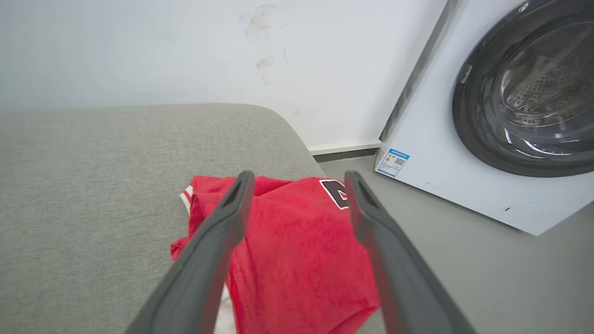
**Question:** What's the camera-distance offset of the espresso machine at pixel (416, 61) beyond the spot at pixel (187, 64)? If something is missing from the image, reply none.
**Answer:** none

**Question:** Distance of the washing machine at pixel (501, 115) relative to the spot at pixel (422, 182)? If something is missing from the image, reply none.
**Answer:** ~31.6 cm

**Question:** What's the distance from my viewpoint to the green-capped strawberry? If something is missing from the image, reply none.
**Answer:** none

